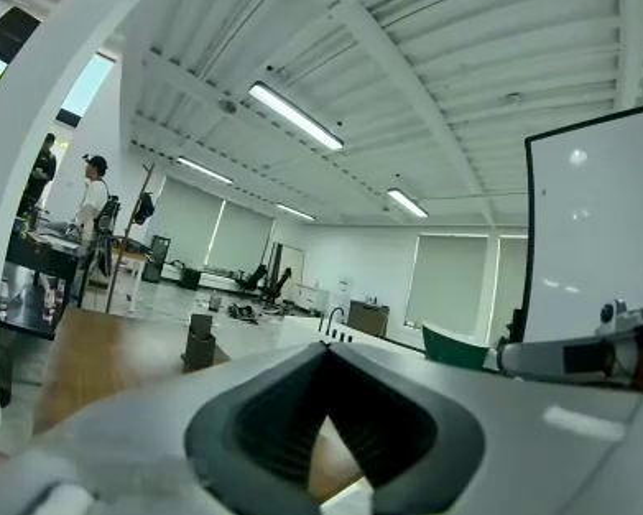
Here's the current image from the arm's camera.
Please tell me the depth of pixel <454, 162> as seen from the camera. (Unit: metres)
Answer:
2.50 meters
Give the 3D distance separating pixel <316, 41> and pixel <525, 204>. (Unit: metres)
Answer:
4.00 meters
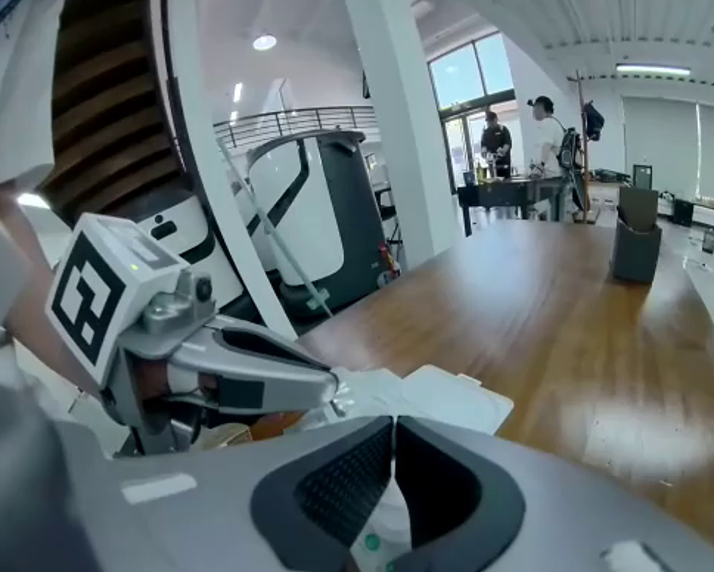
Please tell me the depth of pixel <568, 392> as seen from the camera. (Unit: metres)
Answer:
0.14 meters
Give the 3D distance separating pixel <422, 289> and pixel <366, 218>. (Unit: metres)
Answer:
1.02 meters
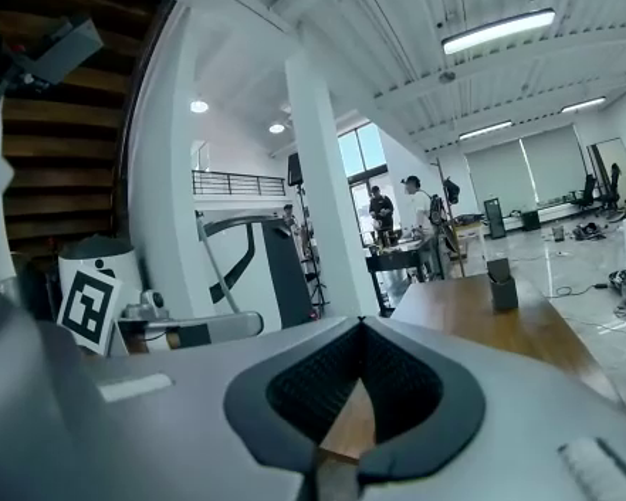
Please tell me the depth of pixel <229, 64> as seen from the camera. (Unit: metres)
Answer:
3.33 meters
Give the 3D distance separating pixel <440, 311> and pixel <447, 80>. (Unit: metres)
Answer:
2.39 meters
